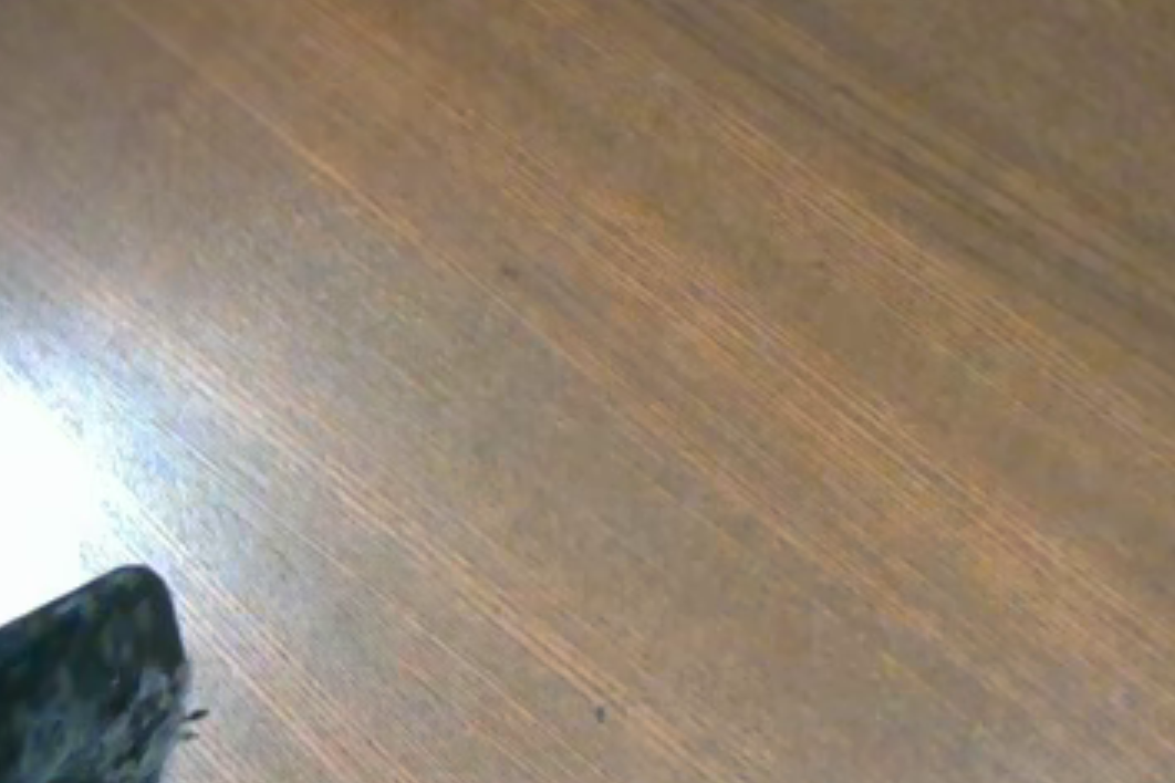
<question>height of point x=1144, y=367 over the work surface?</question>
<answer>0.0 cm.</answer>
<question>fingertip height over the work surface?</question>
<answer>22.7 cm.</answer>
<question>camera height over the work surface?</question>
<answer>32.7 cm.</answer>
